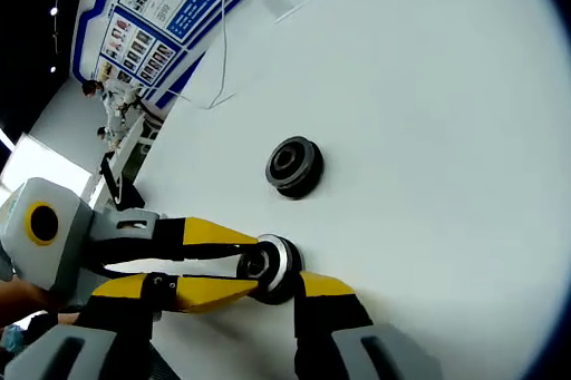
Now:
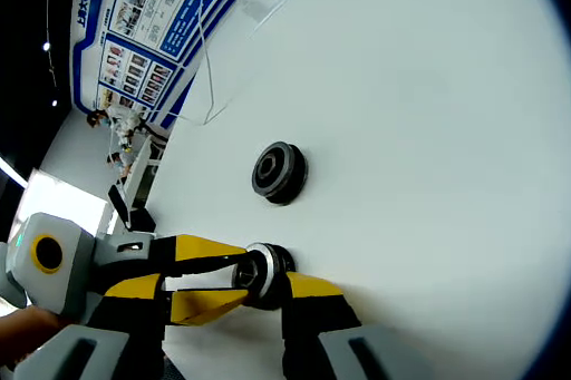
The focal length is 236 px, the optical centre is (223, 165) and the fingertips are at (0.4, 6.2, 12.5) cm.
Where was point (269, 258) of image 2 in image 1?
[283, 251]
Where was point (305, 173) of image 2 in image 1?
[321, 171]
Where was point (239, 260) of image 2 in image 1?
[248, 250]
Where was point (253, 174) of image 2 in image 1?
[268, 164]
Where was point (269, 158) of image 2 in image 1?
[287, 151]
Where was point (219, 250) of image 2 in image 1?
[230, 237]
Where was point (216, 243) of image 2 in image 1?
[228, 230]
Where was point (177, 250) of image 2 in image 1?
[186, 233]
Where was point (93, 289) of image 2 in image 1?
[86, 265]
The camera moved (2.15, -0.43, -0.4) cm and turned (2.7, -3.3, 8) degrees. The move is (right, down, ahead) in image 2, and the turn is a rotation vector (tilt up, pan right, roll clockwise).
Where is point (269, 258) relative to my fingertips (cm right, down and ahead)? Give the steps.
In image 1: (283, 251)
Lens distortion: small
Without the rotation = (283, 251) rotated by (-2.7, 3.3, -8) degrees = (312, 255)
Shift in x = 312 - 269 = 43 px
Pixels from centre = 312 - 223 = 89 px
Depth = (focal length * move right - pixels from centre * move ahead) / shift = (236 * 2.15 - 89 * (-0.4)) / 43 = (507.4 - (-35.6)) / 43 = 543 / 43 = 12.6 cm
Right of the camera: about 2.7 cm
Down from the camera: about 5.3 cm
Offset = (right, down, depth) - fingertips = (2.7, 5.3, 12.6) - (0.4, 6.2, 12.5) = (2.3, -0.9, 0.1) cm
Between the fingers? maybe
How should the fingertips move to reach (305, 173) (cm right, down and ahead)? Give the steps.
In image 1: (321, 171)
Lens distortion: too large to triangulate
Depth: about 15.5 cm
Right of the camera: about 5.6 cm
Down from the camera: about 0.5 cm
Offset = (right, down, depth) - fingertips = (5.6, 0.5, 15.5) - (0.4, 6.2, 12.5) = (5.2, -5.7, 3.0) cm
Between the fingers? no
